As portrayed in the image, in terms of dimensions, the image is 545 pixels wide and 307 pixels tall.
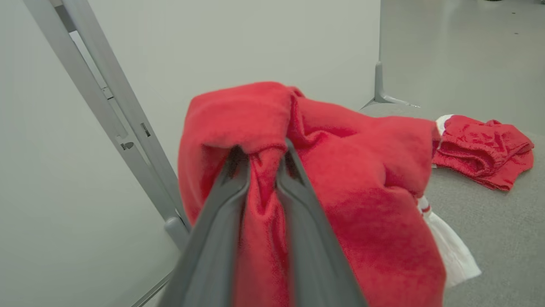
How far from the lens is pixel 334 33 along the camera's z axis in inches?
33.66

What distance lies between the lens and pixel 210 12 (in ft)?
1.781

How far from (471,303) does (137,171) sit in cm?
59.4

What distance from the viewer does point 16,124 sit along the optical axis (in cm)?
38.8

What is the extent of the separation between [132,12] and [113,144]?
253mm

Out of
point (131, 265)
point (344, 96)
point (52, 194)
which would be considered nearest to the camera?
point (52, 194)

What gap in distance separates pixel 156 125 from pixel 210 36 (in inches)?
8.95

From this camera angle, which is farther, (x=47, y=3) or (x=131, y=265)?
(x=131, y=265)

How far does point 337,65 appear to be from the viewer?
931 mm

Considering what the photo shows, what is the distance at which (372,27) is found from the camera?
994mm

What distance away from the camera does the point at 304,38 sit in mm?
769

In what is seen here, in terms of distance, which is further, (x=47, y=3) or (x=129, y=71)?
(x=129, y=71)

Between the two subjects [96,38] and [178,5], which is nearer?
[96,38]

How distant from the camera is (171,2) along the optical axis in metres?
0.479

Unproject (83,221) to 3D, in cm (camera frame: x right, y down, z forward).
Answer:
(-38.4, 14.0, 53.0)

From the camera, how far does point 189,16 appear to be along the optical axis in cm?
51.4

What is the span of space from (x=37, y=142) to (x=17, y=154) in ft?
0.114

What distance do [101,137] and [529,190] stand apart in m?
0.746

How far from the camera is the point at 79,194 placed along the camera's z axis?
0.502 m

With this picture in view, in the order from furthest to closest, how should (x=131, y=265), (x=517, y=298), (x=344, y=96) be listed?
1. (x=344, y=96)
2. (x=131, y=265)
3. (x=517, y=298)

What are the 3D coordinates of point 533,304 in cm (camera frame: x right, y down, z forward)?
(30.4, 17.6, 33.0)

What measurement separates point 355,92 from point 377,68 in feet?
0.485

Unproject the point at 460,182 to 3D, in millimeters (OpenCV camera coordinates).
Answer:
(317, 48, 479)
